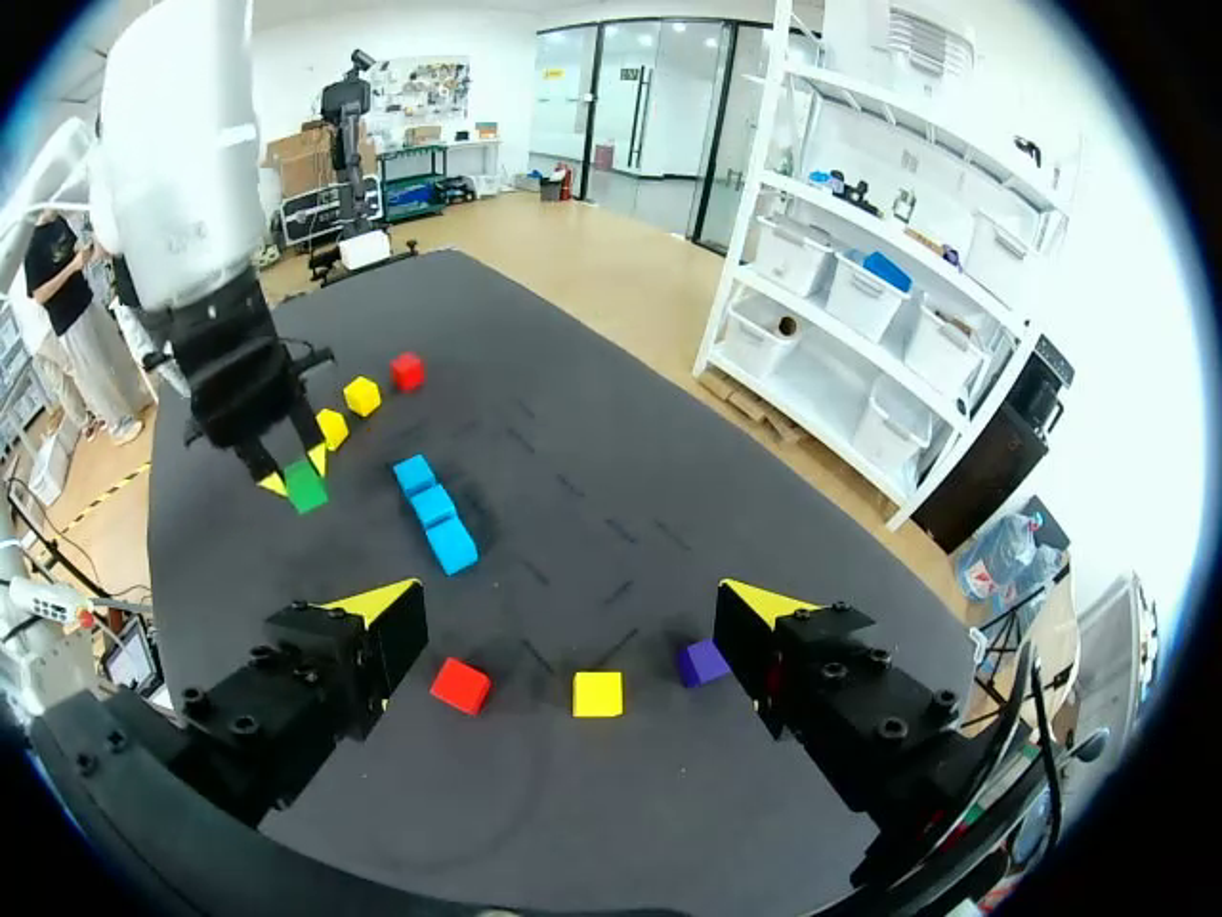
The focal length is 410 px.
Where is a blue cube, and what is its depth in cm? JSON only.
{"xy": [451, 543], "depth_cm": 29.8}
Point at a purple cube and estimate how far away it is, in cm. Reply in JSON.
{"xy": [701, 663], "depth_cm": 24.7}
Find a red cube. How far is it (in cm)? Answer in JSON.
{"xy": [461, 686], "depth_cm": 22.3}
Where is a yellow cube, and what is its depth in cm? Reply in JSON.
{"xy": [596, 688], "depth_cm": 23.3}
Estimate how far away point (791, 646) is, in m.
0.067
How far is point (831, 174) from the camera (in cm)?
108.4
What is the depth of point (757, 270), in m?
1.309
